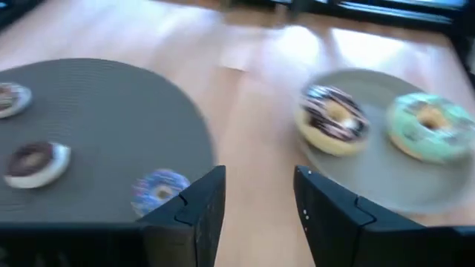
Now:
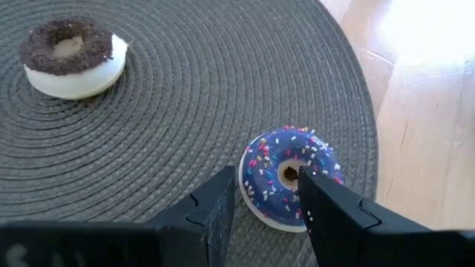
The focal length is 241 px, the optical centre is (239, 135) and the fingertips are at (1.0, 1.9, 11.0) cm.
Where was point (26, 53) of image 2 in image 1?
[8, 169]
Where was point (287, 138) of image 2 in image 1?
[155, 177]
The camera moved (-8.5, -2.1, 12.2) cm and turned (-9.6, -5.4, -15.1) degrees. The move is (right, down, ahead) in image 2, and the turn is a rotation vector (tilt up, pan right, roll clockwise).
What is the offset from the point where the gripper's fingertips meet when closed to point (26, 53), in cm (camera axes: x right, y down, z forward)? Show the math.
Same point in image 1: (8, 169)
Lens distortion: small, but the point shifts too little to triangulate reliably
Estimated depth ≈ 13.0 cm
Right of the camera ≈ -11.7 cm
Down from the camera ≈ -4.5 cm
From the fingertips = (right, down, depth) − fingertips = (-11.7, -4.5, 13.0) − (1.0, 1.9, 11.0) = (-12.7, -6.4, 2.0) cm
Between the fingers? no
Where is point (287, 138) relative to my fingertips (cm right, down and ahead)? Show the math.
Same point in image 1: (155, 177)
Lens distortion: small
Corrected for the turn = (155, 177) rotated by (9.6, 5.4, 15.1) degrees = (178, 117)
Disparity in x = 178 − 287 = -109 px
Pixels from centre = 178 − 239 = -61 px
Depth = (focal length × move right − pixels from centre × move ahead) ÷ disparity = (241 × (-8.5) − (-61) × 12.2) ÷ (-109) = (-2048.5 − (-744.2)) ÷ (-109) = -1304.3 ÷ (-109) = 12.0 cm
Right of the camera = (x − centre x) × depth ÷ focal length = (287 − 239) × 12.0 ÷ 241 = 2.4 cm
Down from the camera = (y − centre y) × depth ÷ focal length = (138 − 135) × 12.0 ÷ 241 = 0.1 cm
From the fingertips = (right, down, depth) − fingertips = (2.4, 0.1, 12.0) − (1.0, 1.9, 11.0) = (1.4, -1.8, 1.0) cm
Between the fingers? no
